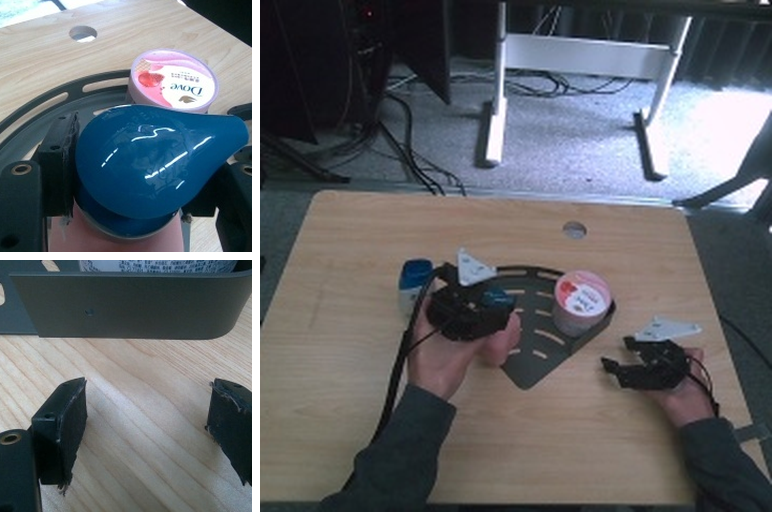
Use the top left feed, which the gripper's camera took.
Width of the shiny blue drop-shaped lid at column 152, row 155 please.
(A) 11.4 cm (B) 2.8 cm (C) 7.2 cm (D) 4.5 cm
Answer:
(D)
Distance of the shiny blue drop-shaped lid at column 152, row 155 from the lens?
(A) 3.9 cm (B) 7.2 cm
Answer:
(B)
